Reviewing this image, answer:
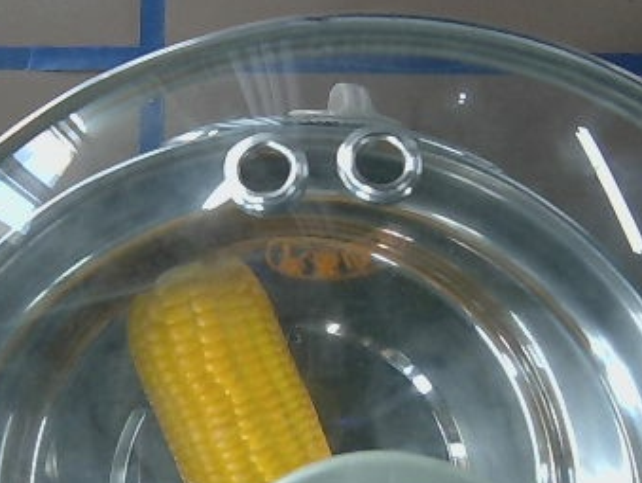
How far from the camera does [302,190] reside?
23.3cm

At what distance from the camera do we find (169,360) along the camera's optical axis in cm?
26.2

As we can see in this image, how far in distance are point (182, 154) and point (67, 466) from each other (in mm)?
98

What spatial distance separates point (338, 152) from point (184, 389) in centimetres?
8.9

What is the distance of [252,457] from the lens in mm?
261

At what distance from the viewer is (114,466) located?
25.9 cm

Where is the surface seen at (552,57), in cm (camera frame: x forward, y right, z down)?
(21.3, 5.5, -4.4)

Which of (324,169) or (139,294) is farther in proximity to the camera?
(139,294)

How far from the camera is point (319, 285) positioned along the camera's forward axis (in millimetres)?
264

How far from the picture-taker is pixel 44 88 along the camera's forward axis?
0.369 m

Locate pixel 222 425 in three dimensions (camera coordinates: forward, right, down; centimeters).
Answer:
(25.9, -2.9, 5.5)

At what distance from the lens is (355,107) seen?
8.68 inches

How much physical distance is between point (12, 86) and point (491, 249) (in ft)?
0.745

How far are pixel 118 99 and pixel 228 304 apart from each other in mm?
77

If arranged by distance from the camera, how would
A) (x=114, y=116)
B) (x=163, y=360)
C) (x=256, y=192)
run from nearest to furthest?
(x=114, y=116)
(x=256, y=192)
(x=163, y=360)

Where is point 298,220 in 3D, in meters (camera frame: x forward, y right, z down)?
(0.242, -0.006, -0.006)

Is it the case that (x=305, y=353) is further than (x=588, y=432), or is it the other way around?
(x=305, y=353)

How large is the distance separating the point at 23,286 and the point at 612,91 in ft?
0.504

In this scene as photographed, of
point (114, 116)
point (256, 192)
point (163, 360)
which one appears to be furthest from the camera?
point (163, 360)

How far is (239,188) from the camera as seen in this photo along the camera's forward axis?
231mm

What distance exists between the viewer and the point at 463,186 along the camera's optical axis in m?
0.230

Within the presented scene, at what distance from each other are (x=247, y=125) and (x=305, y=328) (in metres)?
0.081
